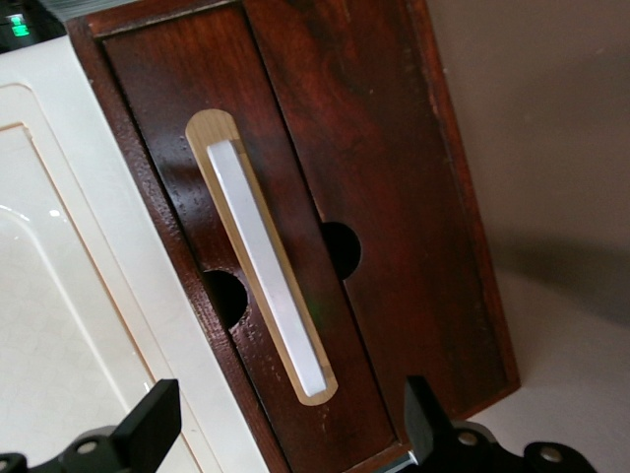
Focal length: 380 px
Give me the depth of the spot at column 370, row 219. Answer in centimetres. Approx. 25.5 cm.
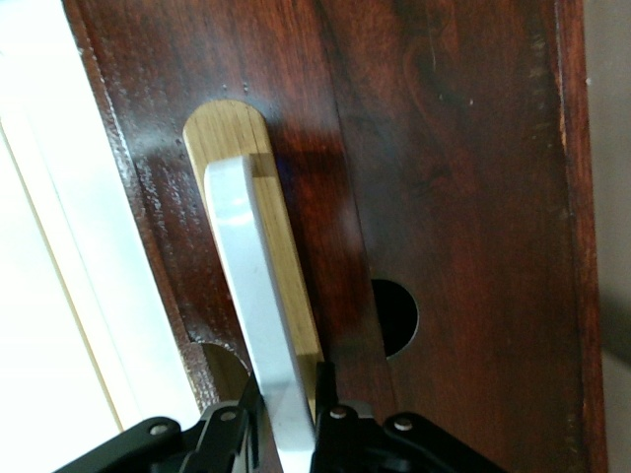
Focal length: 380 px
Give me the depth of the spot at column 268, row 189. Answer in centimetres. Approx. 14.3 cm.
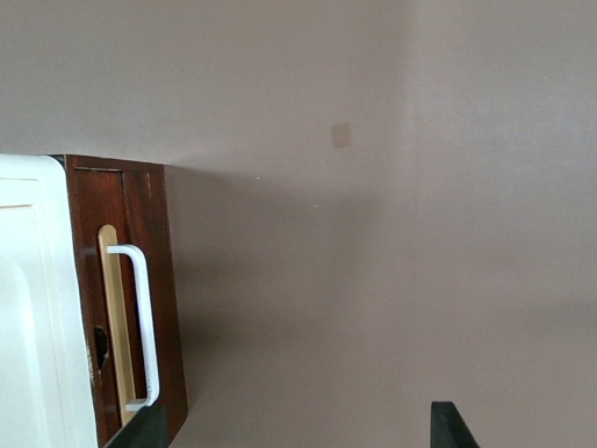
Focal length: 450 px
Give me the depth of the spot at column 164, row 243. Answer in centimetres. Approx. 58.3 cm.
